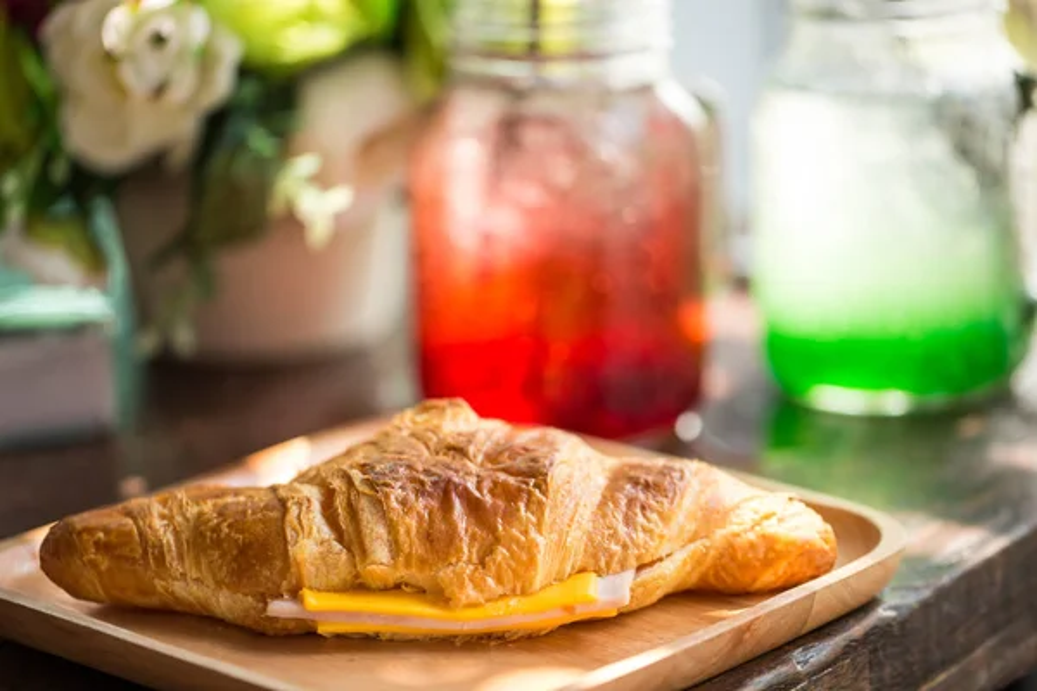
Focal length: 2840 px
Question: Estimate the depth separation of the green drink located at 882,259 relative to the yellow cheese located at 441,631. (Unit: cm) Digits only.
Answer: 18

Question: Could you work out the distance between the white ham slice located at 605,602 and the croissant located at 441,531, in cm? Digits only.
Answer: 4

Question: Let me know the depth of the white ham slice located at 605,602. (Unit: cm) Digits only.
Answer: 61

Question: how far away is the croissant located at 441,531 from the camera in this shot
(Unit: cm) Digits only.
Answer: 61

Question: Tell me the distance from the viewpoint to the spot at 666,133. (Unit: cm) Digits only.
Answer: 78

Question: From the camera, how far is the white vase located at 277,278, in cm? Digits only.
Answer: 86

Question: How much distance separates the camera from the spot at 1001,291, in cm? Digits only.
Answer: 80

